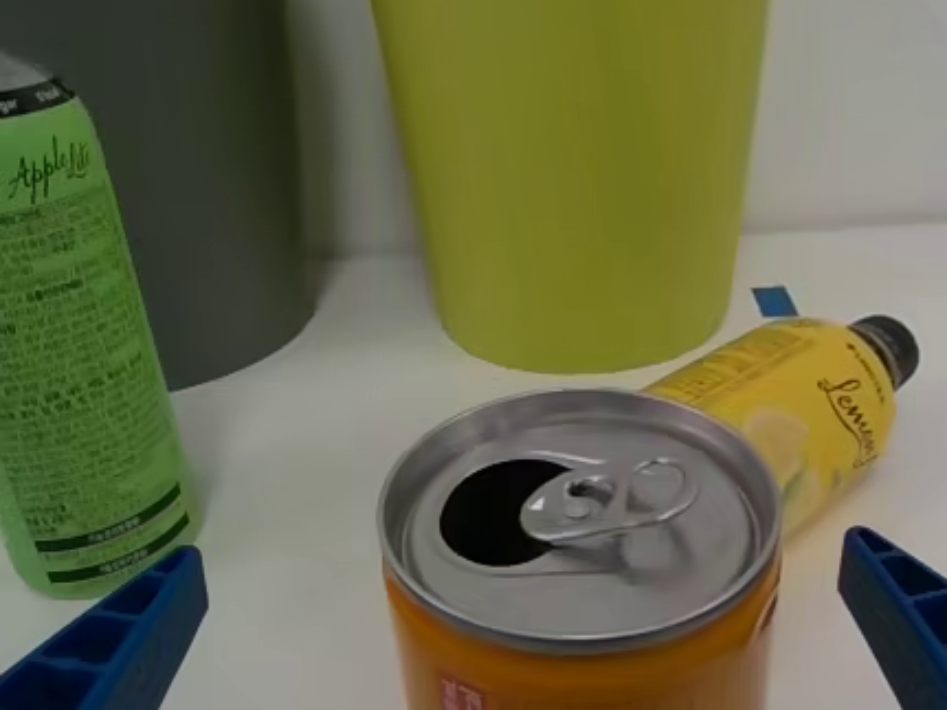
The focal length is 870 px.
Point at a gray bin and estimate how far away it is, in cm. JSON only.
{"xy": [154, 115], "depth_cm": 36.4}
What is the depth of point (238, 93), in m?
0.392
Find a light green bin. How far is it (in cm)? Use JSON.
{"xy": [578, 82], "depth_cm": 33.8}
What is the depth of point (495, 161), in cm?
36.5
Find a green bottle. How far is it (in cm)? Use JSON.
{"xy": [75, 357], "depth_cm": 25.9}
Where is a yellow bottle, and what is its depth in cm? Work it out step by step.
Location: (783, 412)
Endpoints: (750, 331), (872, 464)
Size in the image = sqrt((872 - 750)**2 + (464 - 331)**2) = 180 px
Physical size ~ 6.0 cm
Depth = focal length * physical size / size in the image = 870 * 6.0 / 180 = 29.0 cm
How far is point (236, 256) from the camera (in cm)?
41.5
